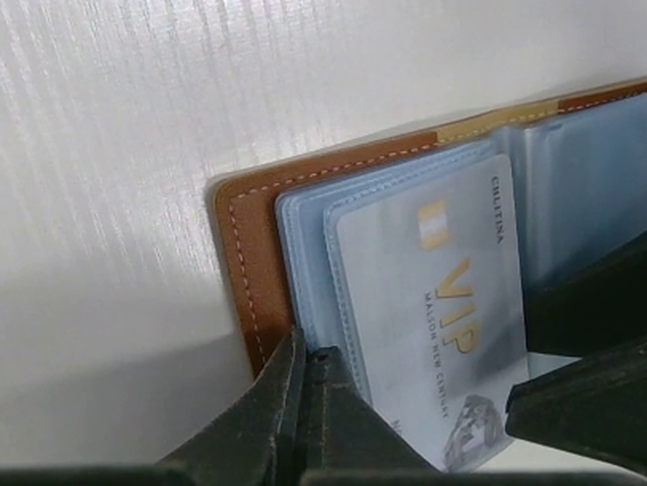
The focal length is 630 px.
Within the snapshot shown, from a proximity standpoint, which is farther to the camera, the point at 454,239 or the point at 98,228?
the point at 454,239

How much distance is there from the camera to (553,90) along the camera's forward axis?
0.576ft

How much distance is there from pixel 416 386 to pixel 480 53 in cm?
8.7

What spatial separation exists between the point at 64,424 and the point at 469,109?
0.402 feet

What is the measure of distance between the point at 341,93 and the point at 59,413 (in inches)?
3.67

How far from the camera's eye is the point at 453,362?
163mm

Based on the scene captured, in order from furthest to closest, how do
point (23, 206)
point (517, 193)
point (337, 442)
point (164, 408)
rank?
1. point (517, 193)
2. point (164, 408)
3. point (23, 206)
4. point (337, 442)

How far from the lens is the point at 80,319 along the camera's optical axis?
0.422 feet

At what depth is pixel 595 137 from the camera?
17.0 cm

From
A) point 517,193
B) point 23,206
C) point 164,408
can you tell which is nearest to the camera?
point 23,206

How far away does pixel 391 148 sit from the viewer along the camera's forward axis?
15.1 centimetres

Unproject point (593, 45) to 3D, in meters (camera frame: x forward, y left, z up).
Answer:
(0.179, -0.078, 0.057)

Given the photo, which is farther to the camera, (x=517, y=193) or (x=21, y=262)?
(x=517, y=193)

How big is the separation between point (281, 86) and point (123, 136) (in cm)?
3.5

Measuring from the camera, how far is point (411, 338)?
0.154 meters

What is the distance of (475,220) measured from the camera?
0.514 feet

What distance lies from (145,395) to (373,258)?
0.197ft

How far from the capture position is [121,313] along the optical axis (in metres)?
0.132

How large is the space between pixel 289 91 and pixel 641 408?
0.106 meters

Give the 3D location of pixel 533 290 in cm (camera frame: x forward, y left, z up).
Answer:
(17.5, -6.0, -1.4)

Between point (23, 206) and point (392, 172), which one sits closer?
point (23, 206)

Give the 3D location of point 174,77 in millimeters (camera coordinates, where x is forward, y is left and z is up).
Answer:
(127, 30, 33)

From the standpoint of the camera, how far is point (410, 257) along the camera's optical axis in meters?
0.149
